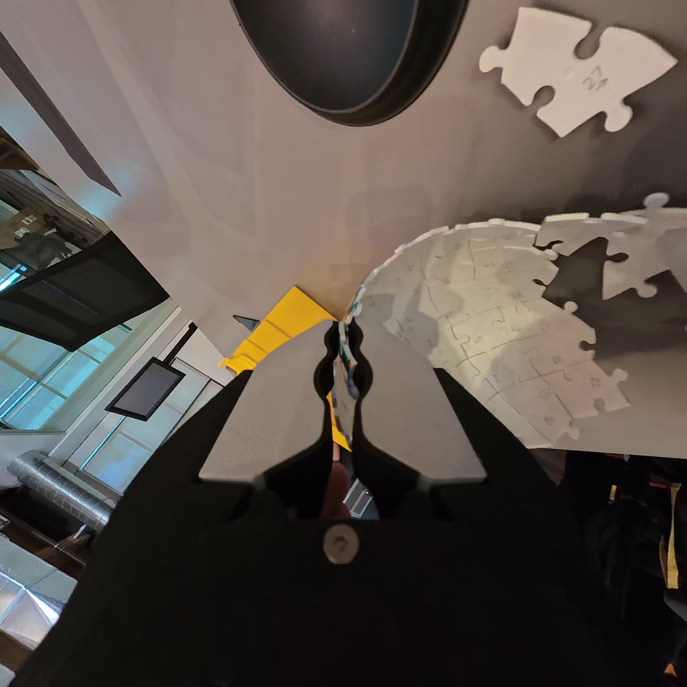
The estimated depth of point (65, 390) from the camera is 4.477 meters.
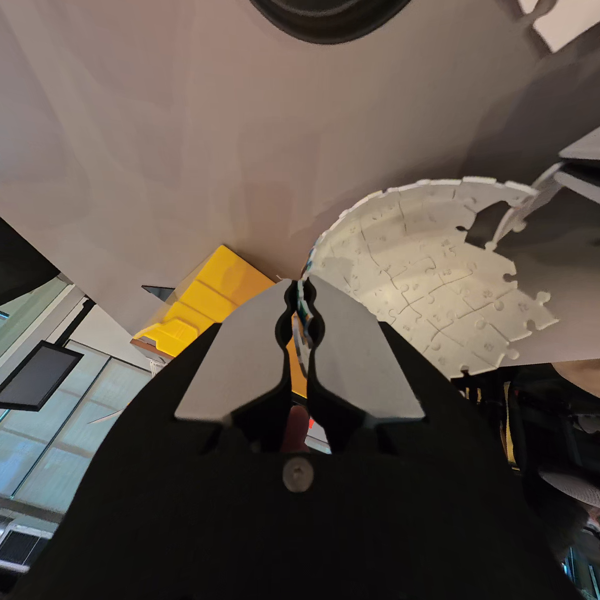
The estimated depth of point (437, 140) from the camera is 0.120 meters.
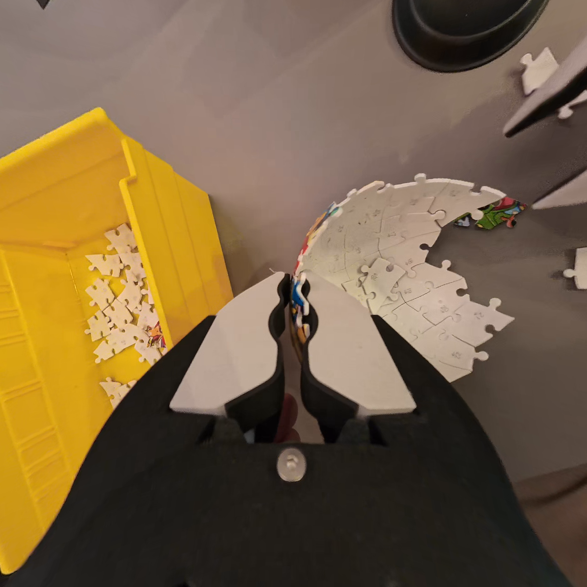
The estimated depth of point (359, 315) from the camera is 0.094 meters.
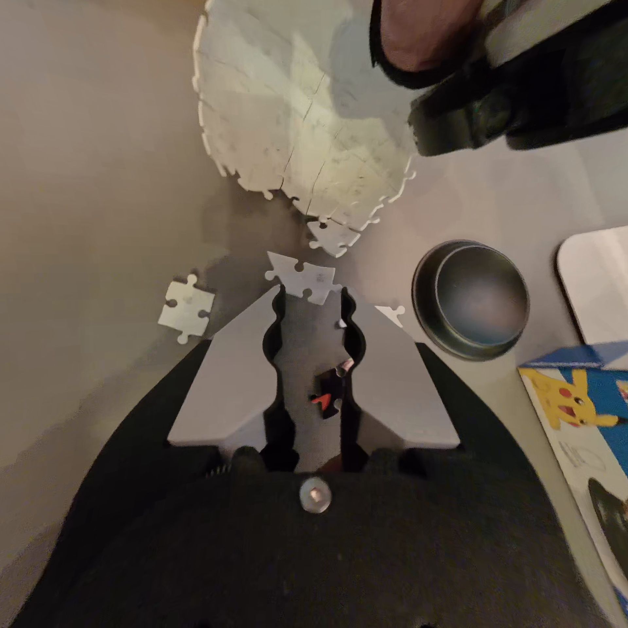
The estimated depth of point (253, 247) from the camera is 0.177 meters.
